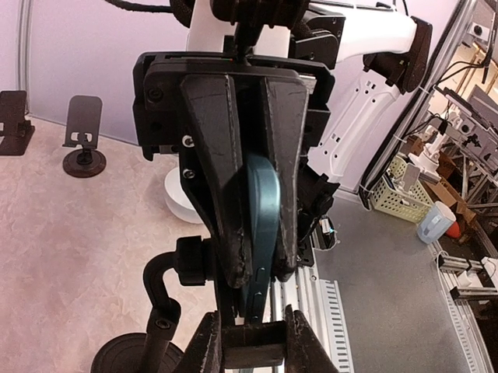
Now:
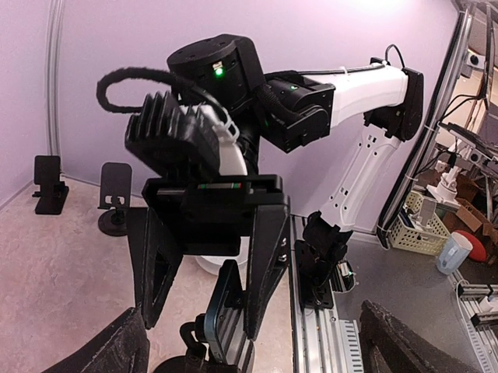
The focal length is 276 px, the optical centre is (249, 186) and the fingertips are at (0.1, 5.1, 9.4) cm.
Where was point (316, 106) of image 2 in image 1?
[325, 31]
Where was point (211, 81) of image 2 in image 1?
out of view
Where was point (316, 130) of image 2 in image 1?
[325, 56]
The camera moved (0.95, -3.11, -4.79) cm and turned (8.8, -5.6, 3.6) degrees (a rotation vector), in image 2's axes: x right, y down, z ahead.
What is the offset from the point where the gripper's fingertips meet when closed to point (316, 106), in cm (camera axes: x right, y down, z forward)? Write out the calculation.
Same point in image 1: (325, 31)
Lens distortion: too large to triangulate
Estimated depth ≈ 25.4 cm
Right of the camera ≈ 6.4 cm
Down from the camera ≈ -7.8 cm
From the fingertips = (right, down, depth) - fingertips = (6.4, -7.8, 25.4) - (0.1, 5.1, 9.4) = (6.3, -12.9, 16.0) cm
Between the fingers? no
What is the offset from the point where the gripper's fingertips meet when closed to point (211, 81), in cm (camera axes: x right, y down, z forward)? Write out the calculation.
Same point in image 1: out of view, so can't triangulate
Estimated depth ≈ 19.5 cm
Right of the camera ≈ -2.9 cm
Down from the camera ≈ -7.9 cm
From the fingertips = (right, down, depth) - fingertips = (-2.9, -7.9, 19.5) - (0.1, 5.1, 9.4) = (-3.0, -13.0, 10.1) cm
Between the fingers? no
